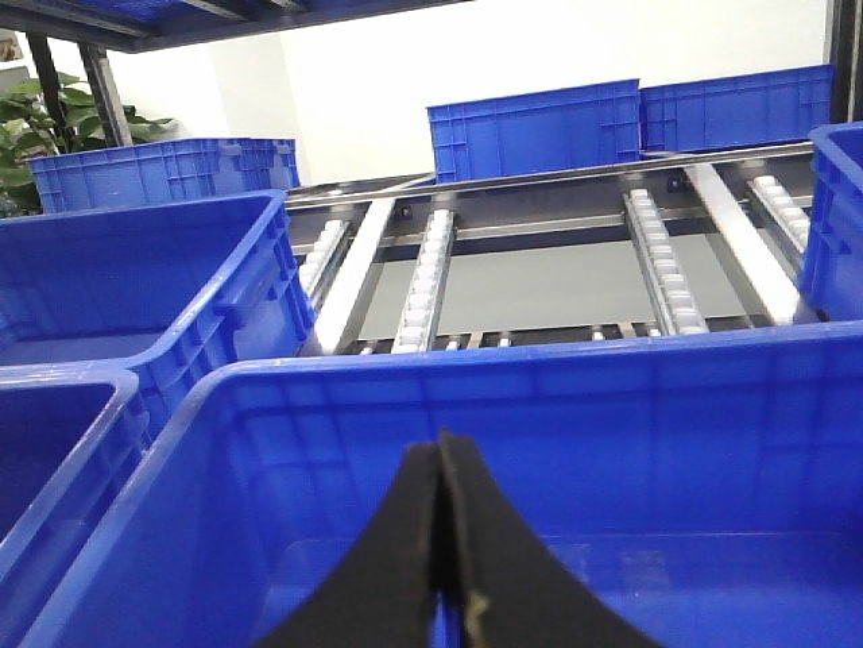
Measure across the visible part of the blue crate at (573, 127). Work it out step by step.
Physical size: about 42.2 cm
Opposite edges: (435, 146), (638, 119)
Size in pixels = sqrt((638 - 435)^2 + (146 - 119)^2) = 205 px
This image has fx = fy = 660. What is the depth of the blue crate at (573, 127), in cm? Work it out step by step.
Depth = focal length * physical size / size in pixels = 660 * 42.2 / 205 = 135.9 cm
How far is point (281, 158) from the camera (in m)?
2.004
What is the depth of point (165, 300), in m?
0.817
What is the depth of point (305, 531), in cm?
50.0
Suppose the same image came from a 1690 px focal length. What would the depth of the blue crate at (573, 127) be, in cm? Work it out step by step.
Depth = focal length * physical size / size in pixels = 1690 * 42.2 / 205 = 347.9 cm
